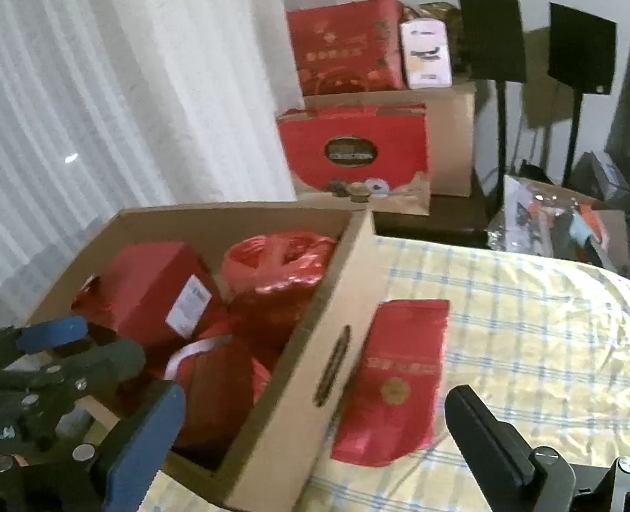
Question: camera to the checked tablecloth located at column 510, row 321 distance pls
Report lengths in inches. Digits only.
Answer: 11.1

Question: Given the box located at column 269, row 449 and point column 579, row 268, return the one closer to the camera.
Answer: box located at column 269, row 449

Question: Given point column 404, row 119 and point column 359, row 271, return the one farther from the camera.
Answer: point column 404, row 119

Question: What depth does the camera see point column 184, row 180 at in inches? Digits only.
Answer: 18.8

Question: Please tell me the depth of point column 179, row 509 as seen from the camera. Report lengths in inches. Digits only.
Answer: 8.1

